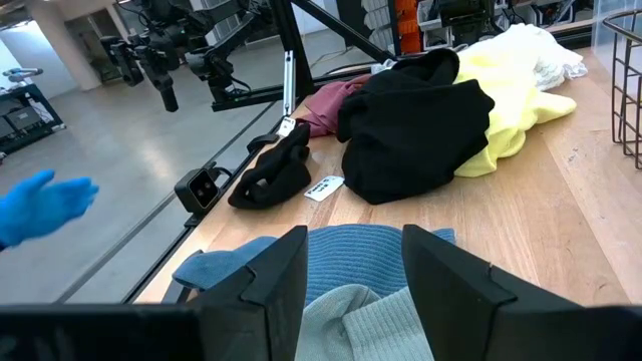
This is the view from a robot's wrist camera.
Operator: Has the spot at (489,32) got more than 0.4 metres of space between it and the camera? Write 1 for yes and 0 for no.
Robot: 1
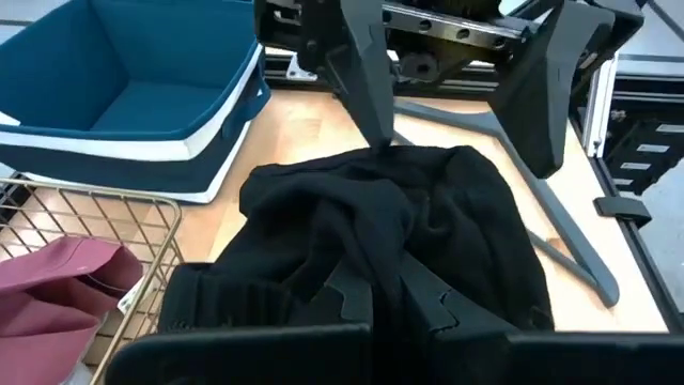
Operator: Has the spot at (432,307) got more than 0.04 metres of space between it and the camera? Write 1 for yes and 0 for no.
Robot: 1
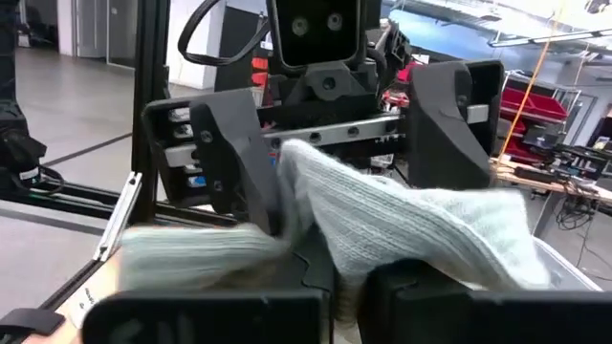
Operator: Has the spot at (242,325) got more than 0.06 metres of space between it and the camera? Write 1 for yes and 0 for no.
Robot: 0
